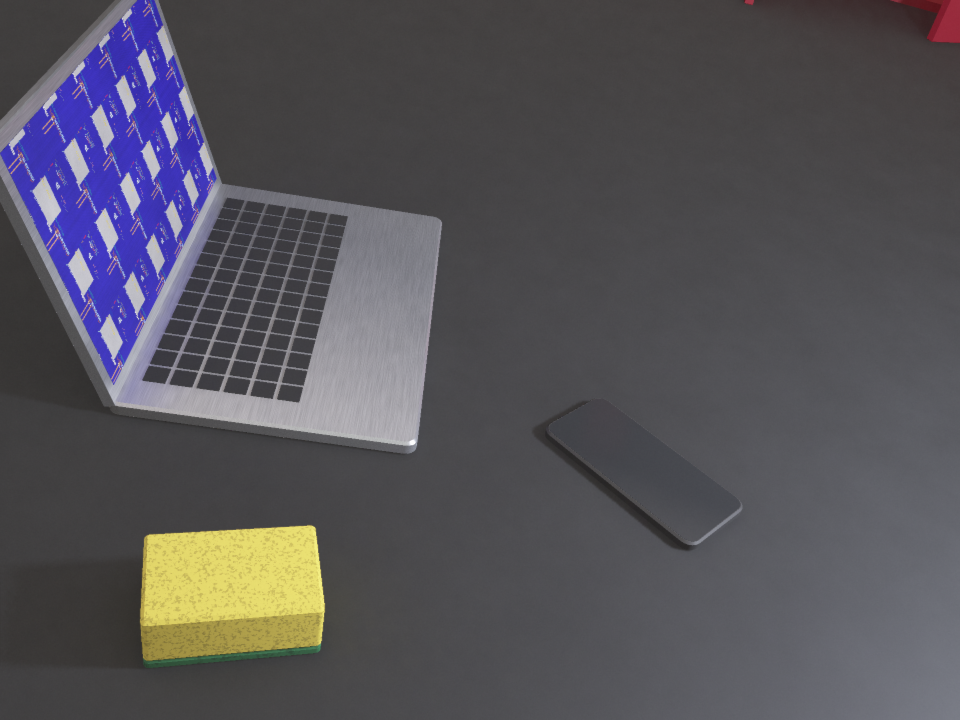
Which is the closer of the two, the point at 206,201 or the sponge at pixel 230,595?
=> The sponge at pixel 230,595
distance camera the laptop at pixel 209,259
=> Approx. 82.6 cm
When you look at this picture and think about how far things are from the camera, which would you say is nearer, the point at 295,206 or the point at 914,87?
=> The point at 295,206
How far apart, point to point, are the sponge at pixel 230,595 and the laptop at pixel 209,259?
=> Approx. 36.9 cm
The point at 914,87 and the point at 206,201: distance?
=> Approx. 111.5 cm
The point at 337,256 — depth?
=> Approx. 86.1 cm
Checking: how far is the point at 341,312 from my camera right now?
=> Approx. 80.0 cm
